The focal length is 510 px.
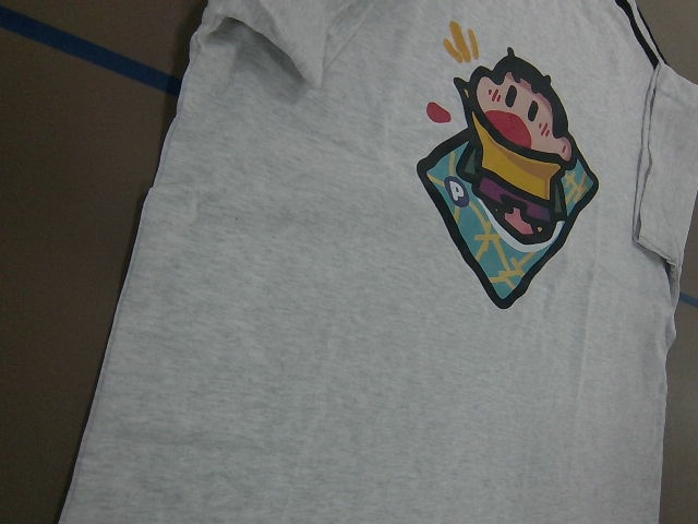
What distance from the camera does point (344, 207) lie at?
1.064 feet

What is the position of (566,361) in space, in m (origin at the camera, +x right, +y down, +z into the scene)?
(0.188, 0.084, 0.438)

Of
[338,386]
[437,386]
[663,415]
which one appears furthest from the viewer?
[663,415]

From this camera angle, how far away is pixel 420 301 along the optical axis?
1.164ft

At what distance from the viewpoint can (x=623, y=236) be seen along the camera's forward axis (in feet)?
1.623

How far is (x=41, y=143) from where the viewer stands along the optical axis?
0.780 ft

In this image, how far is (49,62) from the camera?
0.242 metres

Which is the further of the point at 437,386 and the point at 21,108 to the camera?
the point at 437,386

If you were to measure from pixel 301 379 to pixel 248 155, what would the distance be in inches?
5.30

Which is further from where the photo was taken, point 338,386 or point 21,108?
point 338,386

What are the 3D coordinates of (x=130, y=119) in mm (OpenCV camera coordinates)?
(-112, -74, 260)

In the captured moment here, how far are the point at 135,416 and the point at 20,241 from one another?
99mm

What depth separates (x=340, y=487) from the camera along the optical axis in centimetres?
31.3

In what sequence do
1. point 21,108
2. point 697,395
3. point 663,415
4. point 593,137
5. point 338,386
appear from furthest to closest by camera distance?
point 697,395 > point 663,415 > point 593,137 > point 338,386 > point 21,108

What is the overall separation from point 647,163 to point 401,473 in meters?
0.409

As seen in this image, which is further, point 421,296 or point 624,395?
point 624,395

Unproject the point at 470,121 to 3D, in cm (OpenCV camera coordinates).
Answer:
(9.3, -11.0, 39.1)

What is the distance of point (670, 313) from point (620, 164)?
170 mm

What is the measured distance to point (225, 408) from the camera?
0.908 feet

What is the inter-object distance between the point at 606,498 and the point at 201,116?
468mm

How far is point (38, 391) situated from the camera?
23.2cm

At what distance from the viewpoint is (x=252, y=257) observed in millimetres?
290

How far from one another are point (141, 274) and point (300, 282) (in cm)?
9.0
